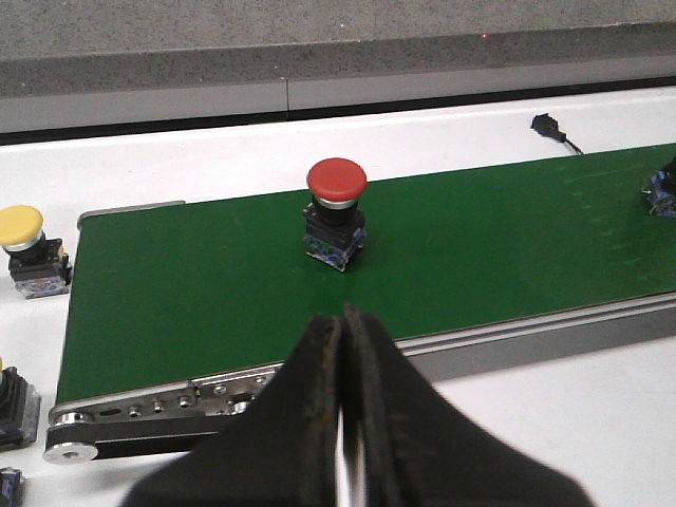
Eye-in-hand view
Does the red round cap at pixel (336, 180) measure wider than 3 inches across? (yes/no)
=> no
